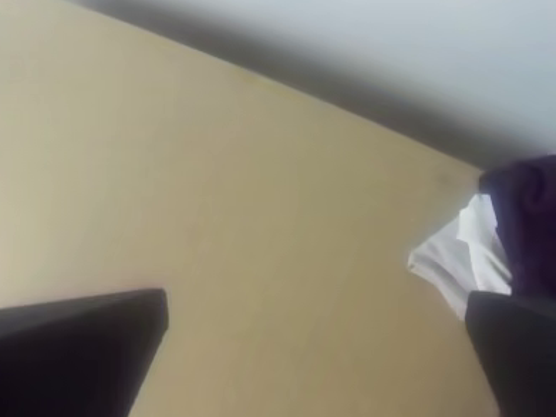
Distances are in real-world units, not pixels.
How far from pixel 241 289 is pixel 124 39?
444 mm

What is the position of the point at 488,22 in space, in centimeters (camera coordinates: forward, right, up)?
(61.5, 29.8, 26.5)

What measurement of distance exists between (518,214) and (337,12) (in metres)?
0.480

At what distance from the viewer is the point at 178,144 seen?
0.593m

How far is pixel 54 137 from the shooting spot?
0.595 m

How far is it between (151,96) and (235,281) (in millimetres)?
291

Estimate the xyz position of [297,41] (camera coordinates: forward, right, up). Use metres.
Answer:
(0.837, 0.033, 0.296)

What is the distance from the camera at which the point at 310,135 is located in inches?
23.88

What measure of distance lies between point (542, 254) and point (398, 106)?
494mm

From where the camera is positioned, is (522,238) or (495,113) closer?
(522,238)

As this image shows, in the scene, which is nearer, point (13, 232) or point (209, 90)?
point (13, 232)

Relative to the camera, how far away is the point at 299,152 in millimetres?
592

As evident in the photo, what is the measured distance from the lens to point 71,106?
24.53 inches

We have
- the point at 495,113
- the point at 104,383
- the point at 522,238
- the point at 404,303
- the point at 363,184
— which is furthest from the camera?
the point at 495,113

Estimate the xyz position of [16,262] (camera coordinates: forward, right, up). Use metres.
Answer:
(0.501, -0.300, -0.065)

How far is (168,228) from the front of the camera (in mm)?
533

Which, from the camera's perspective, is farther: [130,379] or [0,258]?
[0,258]

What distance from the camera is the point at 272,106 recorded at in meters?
0.632

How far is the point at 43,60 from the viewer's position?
2.206ft

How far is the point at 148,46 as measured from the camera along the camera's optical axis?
0.690 metres

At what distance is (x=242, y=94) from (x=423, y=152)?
249 mm

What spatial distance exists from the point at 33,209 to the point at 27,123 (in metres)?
0.146

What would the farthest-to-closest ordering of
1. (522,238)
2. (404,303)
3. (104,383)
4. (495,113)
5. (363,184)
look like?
(495,113), (363,184), (404,303), (522,238), (104,383)
